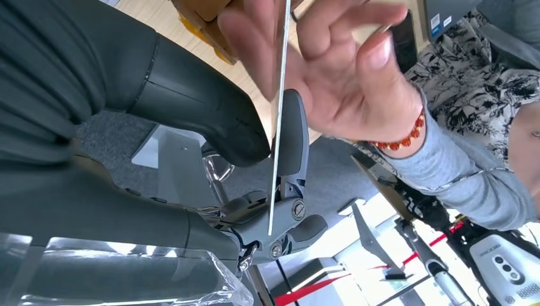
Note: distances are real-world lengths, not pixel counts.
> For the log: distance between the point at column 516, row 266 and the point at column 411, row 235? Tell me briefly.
Estimated: 0.55 m.
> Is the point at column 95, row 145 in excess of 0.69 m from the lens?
yes
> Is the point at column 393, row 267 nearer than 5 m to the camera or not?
yes
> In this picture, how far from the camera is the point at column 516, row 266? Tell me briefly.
1.36 m or so.
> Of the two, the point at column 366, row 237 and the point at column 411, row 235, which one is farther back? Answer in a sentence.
The farther one is the point at column 366, row 237.
